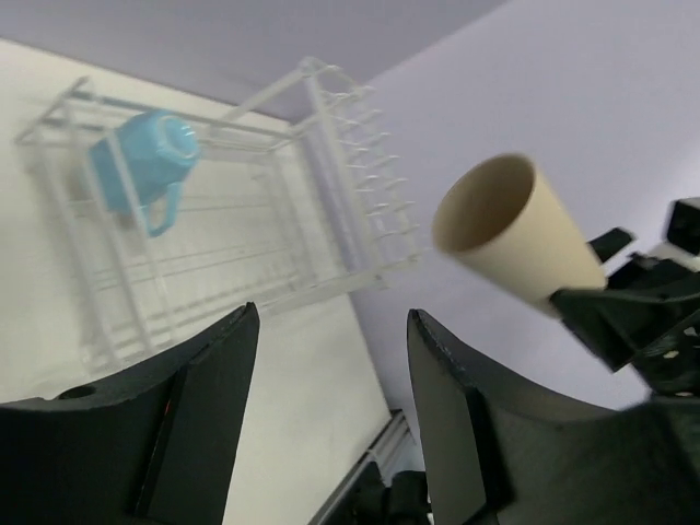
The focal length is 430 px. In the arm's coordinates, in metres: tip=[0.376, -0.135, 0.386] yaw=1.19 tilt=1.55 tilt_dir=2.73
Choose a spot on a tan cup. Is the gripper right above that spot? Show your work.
Tan cup: at (518, 248)
Going straight down, the gripper lands: left of the image
Gap right in the image ≈ 0.138 m
Gap up in the image ≈ 0.105 m
Image right, in the arm's axes = (cos(yaw), sin(yaw)) = (cos(1.19), sin(1.19)) = (0.372, 0.928)
Image up, in the arm's axes = (-sin(yaw), cos(yaw)) = (-0.928, 0.372)
Move = gap right * image right + gap up * image up = 0.138 * (0.372, 0.928) + 0.105 * (-0.928, 0.372) = (-0.046, 0.167) m
New position = tip + move = (0.376, -0.135) + (-0.046, 0.167) = (0.330, 0.032) m
Distance to move = sqrt((-0.046)^2 + 0.167^2) = 0.173 m
Lined up (within 0.02 m)? 0.173 >= 0.02, so no
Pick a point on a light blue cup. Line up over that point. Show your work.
Light blue cup: at (161, 150)
Going straight down, the gripper lands: left of the image
Gap right in the image ≈ 0.005 m
Gap up in the image ≈ 0.257 m
Image right, in the arm's axes = (cos(yaw), sin(yaw)) = (cos(1.19), sin(1.19)) = (0.372, 0.928)
Image up, in the arm's axes = (-sin(yaw), cos(yaw)) = (-0.928, 0.372)
Move = gap right * image right + gap up * image up = 0.005 * (0.372, 0.928) + 0.257 * (-0.928, 0.372) = (-0.237, 0.100) m
New position = tip + move = (0.376, -0.135) + (-0.237, 0.100) = (0.139, -0.035) m
Distance to move = sqrt((-0.237)^2 + 0.100^2) = 0.257 m
Already lined up (within 0.02 m)? 0.257 >= 0.02, so no
